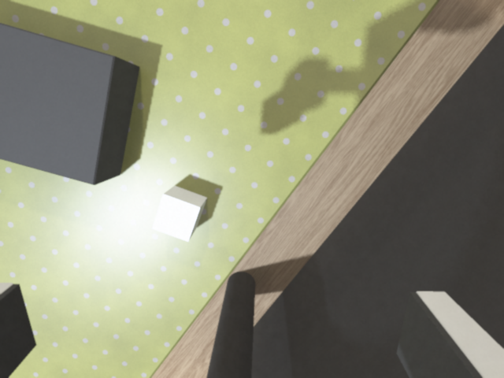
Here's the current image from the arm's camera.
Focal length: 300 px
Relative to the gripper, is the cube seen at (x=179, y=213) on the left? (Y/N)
Y
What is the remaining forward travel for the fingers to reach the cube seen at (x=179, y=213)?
11.7 centimetres
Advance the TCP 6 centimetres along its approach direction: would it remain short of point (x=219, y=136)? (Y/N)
Y
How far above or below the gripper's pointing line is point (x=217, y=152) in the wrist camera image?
1.4 centimetres up
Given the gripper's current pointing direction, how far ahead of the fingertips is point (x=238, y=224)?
14.0 centimetres
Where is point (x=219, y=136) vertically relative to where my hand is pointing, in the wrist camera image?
2.5 centimetres up
